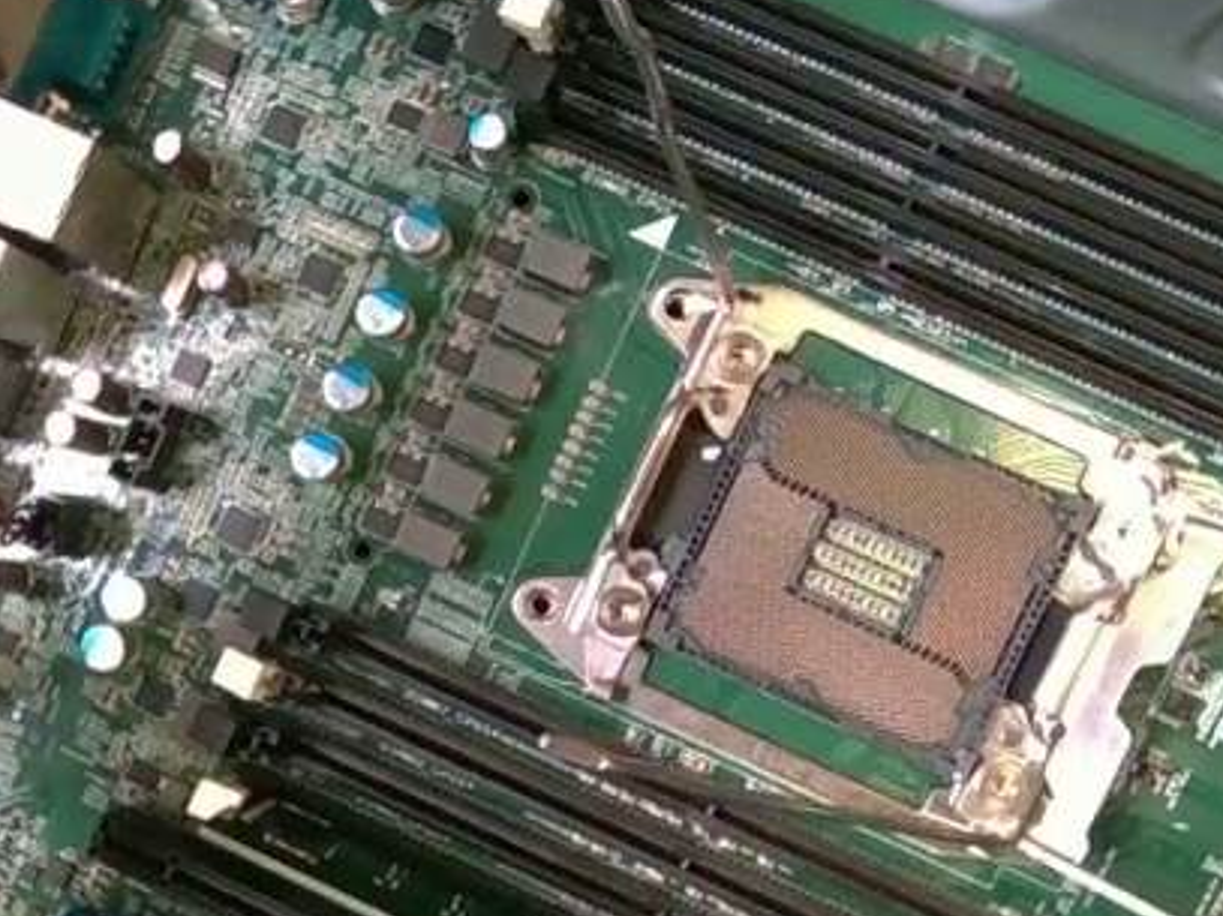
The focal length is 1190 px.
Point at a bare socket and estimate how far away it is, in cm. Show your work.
Pixel: (863, 566)
Edges: (638, 467), (1128, 689)
Size in the image = sqrt((1128 - 638)**2 + (689 - 467)**2) = 538 px
Real size ~ 8.6 cm
Depth = focal length * real size / size in the image = 1190 * 8.6 / 538 = 19.0 cm
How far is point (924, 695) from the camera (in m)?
0.199
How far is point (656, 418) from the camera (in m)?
0.203
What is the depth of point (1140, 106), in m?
0.195
